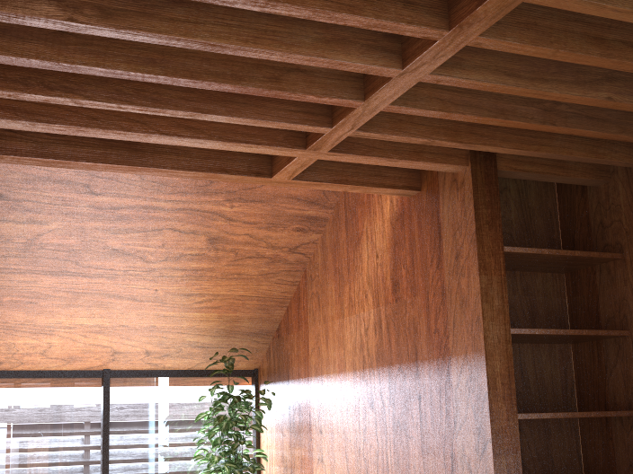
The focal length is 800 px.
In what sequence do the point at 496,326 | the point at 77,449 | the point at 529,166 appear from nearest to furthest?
the point at 496,326, the point at 529,166, the point at 77,449

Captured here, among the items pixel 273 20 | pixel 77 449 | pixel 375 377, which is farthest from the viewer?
pixel 77 449

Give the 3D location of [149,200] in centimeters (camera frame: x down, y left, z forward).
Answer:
(-21, 98, 465)

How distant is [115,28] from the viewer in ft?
7.60

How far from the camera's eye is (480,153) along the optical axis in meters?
3.77

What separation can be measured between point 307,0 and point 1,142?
1.71 metres

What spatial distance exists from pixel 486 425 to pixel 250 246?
217 cm

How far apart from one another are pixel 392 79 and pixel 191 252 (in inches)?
103

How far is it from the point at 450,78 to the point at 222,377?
392 cm

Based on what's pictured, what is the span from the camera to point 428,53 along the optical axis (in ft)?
8.46

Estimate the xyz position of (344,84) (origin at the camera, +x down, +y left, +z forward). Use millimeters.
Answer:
(-552, -101, 2926)

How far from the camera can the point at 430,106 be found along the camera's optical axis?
10.0 feet

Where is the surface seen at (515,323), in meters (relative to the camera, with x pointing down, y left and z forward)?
(0.45, -1.02, 4.16)

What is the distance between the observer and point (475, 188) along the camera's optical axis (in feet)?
12.2

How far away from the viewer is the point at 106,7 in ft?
7.61

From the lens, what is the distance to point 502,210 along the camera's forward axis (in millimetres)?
4282

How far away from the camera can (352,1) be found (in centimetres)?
233

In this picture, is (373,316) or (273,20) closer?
(273,20)

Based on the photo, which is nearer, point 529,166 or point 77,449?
point 529,166

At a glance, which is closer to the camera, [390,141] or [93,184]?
[390,141]

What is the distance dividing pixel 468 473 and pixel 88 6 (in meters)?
2.55

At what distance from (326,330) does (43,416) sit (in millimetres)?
2167

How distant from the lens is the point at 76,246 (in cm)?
478
